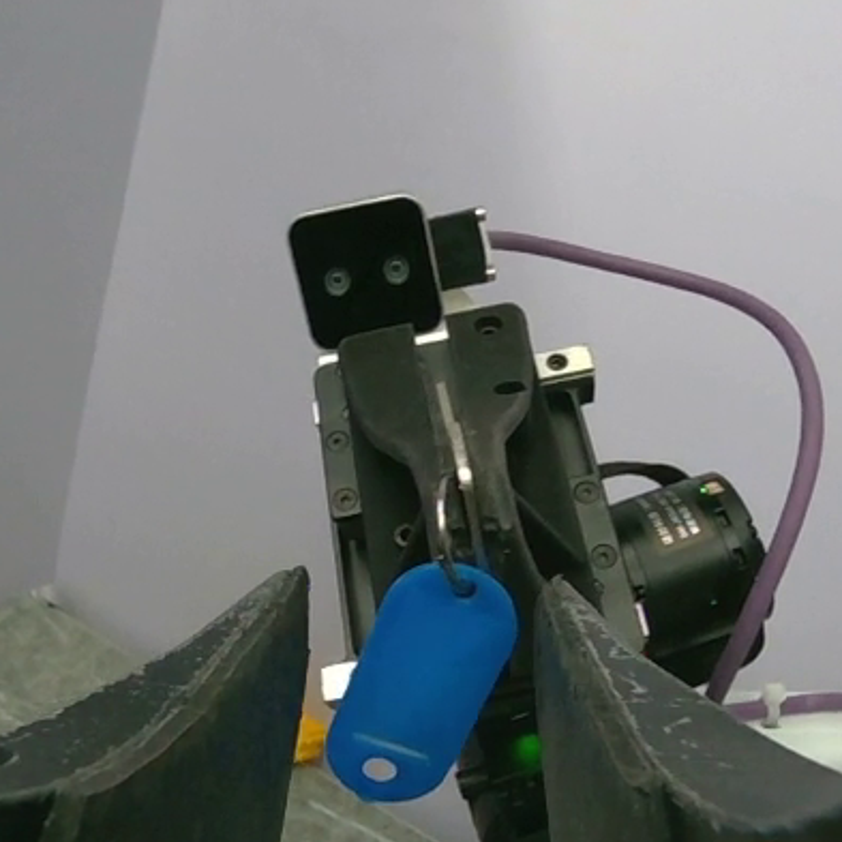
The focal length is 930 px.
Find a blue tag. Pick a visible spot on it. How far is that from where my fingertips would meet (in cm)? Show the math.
Where the fingertips would meet: pixel (420, 594), depth ≈ 14.9 cm
Blue tag: pixel (444, 635), depth ≈ 13.8 cm
Forward = object depth − fingertip depth = 13.8 − 14.9 = -1.1 cm
Right of the fingertips ≈ 0.4 cm
Down from the fingertips ≈ 0.5 cm
Total distance = √(forward² + right² + down²) = √((-1.1)² + 0.4² + 0.5²) = 1.3 cm
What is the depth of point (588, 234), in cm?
73.1
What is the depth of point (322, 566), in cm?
89.1
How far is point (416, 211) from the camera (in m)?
0.28
